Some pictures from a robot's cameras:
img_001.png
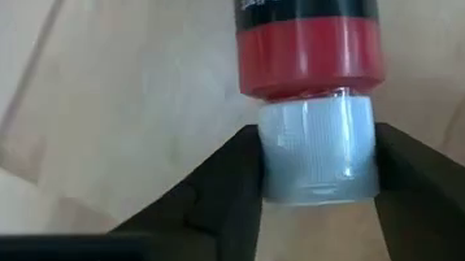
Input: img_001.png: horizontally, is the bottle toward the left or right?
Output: right
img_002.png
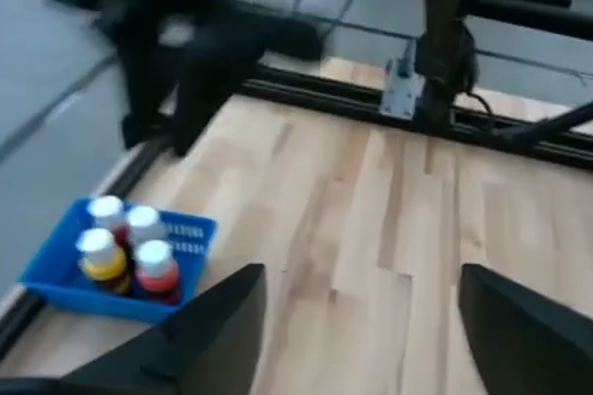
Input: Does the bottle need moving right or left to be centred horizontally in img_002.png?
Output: right
